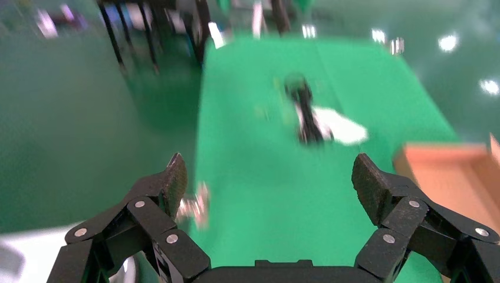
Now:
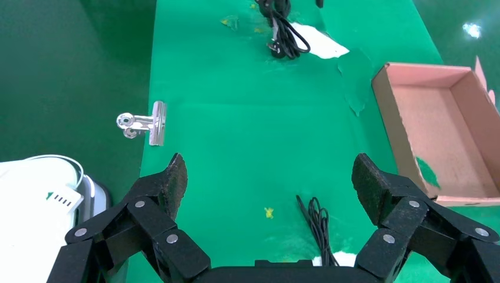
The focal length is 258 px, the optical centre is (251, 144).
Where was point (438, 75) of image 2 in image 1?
[456, 156]
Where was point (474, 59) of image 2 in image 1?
[488, 136]
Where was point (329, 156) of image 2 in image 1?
[358, 235]
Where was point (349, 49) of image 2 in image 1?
[368, 132]
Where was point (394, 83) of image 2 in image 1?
[412, 160]
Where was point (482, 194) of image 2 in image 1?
out of view
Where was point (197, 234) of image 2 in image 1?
out of view
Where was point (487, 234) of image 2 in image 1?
on the gripper
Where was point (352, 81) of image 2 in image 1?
[374, 162]
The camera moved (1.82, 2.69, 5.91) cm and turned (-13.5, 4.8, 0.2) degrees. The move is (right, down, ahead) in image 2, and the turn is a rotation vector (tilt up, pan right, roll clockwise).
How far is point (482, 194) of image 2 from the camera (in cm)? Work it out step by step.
Match in image 1: out of view, so can't triangulate
Depth by eye ≈ 41.3 cm
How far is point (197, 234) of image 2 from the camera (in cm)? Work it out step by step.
Match in image 1: out of view, so can't triangulate
Depth by eye ≈ 33.2 cm
